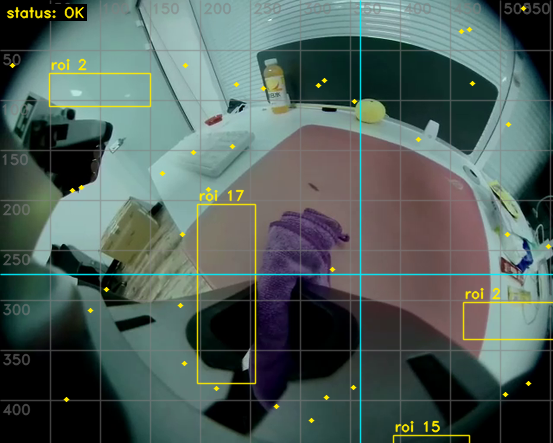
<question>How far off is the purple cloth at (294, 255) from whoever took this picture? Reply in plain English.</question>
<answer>Its depth is about 90 millimetres.</answer>
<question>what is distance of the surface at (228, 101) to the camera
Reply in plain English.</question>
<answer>I'd estimate 614 millimetres.</answer>
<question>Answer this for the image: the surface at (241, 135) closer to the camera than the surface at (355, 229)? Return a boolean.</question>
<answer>False</answer>
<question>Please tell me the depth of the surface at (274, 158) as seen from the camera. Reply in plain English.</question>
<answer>It's 234 millimetres away.</answer>
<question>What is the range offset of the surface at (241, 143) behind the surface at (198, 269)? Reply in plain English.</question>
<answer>112 millimetres farther.</answer>
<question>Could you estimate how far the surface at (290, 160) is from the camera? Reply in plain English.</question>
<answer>220 millimetres.</answer>
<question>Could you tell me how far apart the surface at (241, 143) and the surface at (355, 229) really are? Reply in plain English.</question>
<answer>That's roughly 267 millimetres.</answer>
